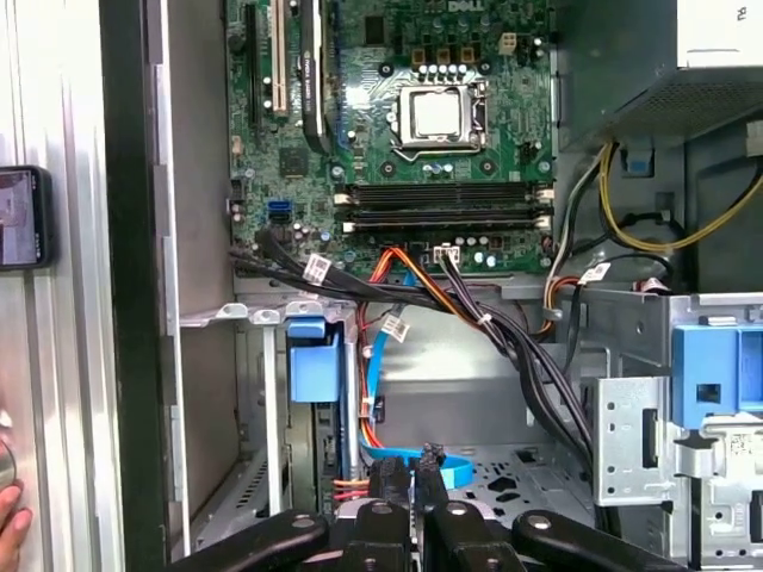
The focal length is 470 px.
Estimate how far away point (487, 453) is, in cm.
37.9
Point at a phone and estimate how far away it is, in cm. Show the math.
Position in the image: (28, 243)
Endpoints: (27, 166), (27, 268)
Span in the image = 268 - 166 = 102 px
Real span ~ 7.9 cm
Depth = focal length * real span / span in the image = 470 * 7.9 / 102 = 36.4 cm
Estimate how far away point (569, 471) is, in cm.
34.2
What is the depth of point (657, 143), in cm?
34.9
